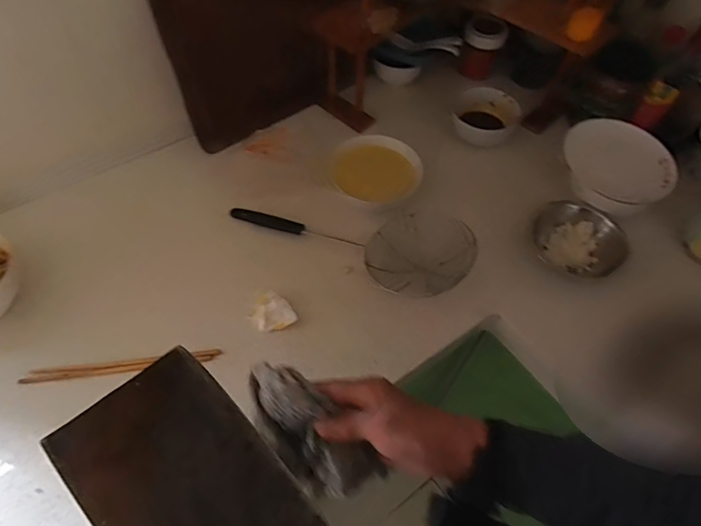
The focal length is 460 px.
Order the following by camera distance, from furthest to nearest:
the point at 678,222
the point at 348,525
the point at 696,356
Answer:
the point at 348,525 → the point at 678,222 → the point at 696,356

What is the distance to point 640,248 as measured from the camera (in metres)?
0.696

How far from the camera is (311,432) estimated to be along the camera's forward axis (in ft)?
1.303

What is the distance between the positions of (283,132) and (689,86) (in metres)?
0.645

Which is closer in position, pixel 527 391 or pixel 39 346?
pixel 39 346

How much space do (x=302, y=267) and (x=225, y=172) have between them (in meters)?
0.226

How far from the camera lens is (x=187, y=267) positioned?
71.2 cm

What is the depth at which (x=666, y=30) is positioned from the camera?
2.422ft

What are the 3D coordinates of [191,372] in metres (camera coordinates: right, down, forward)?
(-0.119, 0.082, 0.347)

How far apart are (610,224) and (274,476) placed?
2.084 feet

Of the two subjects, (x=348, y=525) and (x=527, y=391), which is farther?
(x=348, y=525)

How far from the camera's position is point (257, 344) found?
0.630 meters

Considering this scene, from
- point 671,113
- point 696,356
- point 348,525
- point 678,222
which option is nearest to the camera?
point 696,356

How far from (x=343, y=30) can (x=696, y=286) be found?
0.650m

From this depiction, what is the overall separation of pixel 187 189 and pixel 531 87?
2.285ft

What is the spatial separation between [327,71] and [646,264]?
59.8 centimetres

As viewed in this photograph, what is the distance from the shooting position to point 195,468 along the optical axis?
0.319m

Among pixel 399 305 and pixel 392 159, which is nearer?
pixel 399 305

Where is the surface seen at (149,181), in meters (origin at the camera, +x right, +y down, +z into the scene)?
(-0.352, -0.143, 0.815)

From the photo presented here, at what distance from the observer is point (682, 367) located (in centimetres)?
60.3

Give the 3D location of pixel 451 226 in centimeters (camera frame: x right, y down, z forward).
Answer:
(15.1, -5.4, 69.4)

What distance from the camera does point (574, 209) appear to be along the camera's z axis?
73.4 centimetres

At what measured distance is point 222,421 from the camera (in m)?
0.338
